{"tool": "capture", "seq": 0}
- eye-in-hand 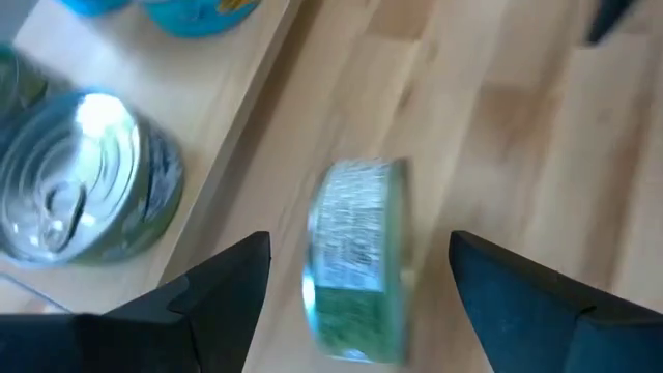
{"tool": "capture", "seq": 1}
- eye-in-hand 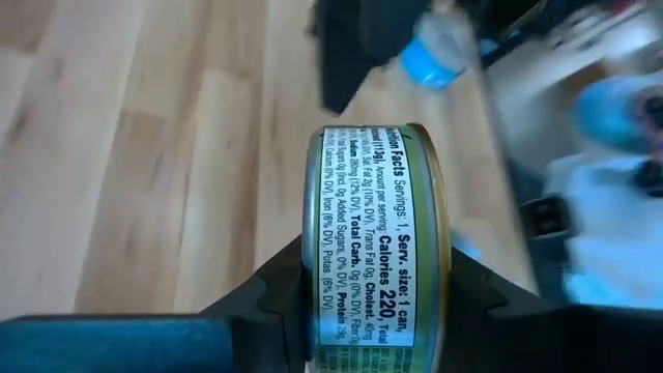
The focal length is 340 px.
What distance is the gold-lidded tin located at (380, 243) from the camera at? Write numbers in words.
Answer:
Three inches.
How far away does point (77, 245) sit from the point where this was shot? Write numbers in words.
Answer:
Six inches.
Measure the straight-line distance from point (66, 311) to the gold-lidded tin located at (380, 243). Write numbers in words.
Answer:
Six inches.
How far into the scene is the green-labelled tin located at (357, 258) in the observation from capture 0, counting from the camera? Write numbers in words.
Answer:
Four inches.
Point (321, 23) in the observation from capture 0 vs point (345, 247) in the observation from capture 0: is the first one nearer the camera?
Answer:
No.
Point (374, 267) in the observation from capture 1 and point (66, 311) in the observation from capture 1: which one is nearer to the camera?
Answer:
Point (374, 267) in the observation from capture 1.
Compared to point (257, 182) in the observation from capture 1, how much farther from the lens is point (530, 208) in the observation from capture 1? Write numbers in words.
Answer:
Eight inches.
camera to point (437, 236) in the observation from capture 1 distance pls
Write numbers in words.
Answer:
Three inches.
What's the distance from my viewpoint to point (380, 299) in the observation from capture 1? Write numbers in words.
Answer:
Three inches.
